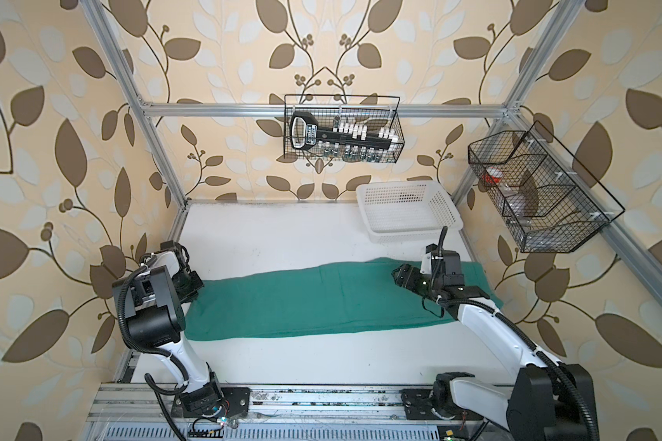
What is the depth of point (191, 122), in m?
0.98
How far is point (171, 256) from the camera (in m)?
0.69
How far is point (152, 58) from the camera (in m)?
0.83
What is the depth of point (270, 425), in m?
0.73
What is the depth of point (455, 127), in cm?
100.1
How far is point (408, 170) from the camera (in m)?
1.14
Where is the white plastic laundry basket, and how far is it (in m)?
(415, 210), 1.198 m
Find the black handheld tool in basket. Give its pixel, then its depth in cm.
(306, 132), 86.1 cm
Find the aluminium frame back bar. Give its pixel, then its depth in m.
(150, 110), 0.927 m
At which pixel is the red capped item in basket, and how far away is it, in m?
(492, 173), 0.890 m
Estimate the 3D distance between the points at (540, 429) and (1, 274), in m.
0.92
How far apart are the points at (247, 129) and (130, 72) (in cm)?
37.6
